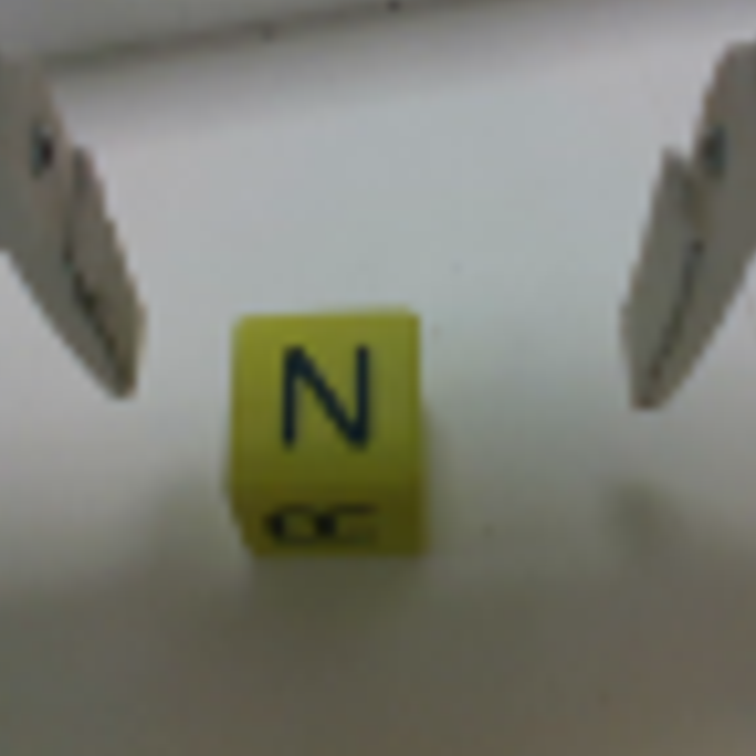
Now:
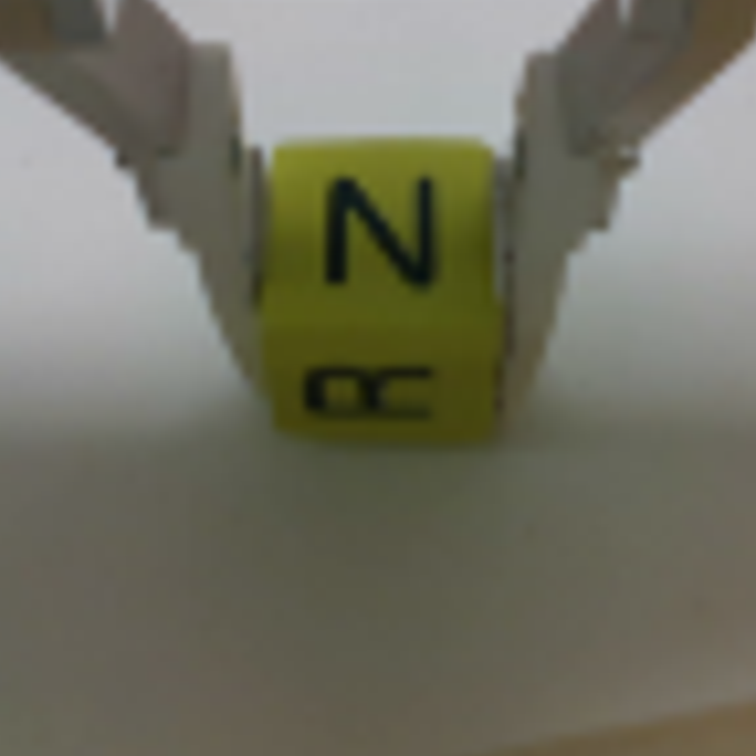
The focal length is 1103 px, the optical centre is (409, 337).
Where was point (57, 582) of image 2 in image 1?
[63, 683]
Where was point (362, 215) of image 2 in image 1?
[309, 382]
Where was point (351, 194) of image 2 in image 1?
[300, 362]
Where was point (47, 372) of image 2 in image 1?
[53, 494]
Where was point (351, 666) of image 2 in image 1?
[309, 753]
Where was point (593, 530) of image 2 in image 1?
[517, 627]
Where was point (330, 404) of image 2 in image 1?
[289, 529]
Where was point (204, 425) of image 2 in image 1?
[187, 539]
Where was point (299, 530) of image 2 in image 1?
[266, 632]
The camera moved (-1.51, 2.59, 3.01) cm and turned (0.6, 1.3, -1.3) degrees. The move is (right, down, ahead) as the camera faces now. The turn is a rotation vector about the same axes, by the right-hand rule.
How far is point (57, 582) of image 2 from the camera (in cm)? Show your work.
Match in image 1: (63, 683)
Lens distortion: small
With the camera's turn undone = (63, 683) rotated by (-0.6, -1.3, 1.3) degrees = (26, 690)
Shift in y = 690 - 582 = 108 px
Pixels from centre = 690 - 337 = 353 px
Depth = (focal length × move down - pixels from centre × move ahead) / shift = (1103 × 2.59 - 353 × 3.01) / 108 = (2856.77 - 1062.53) / 108 = 1794.24 / 108 = 16.6 cm
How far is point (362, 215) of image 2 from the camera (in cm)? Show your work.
Match in image 1: (309, 382)
Lens distortion: small
With the camera's turn undone = (309, 382) rotated by (-0.6, -1.3, 1.3) degrees = (283, 391)
Shift in y = 391 - 215 = 176 px
Pixels from centre = 391 - 337 = 54 px
Depth = (focal length × move down - pixels from centre × move ahead) / shift = (1103 × 2.59 - 54 × 3.01) / 176 = (2856.77 - 162.54) / 176 = 2694.23 / 176 = 15.3 cm
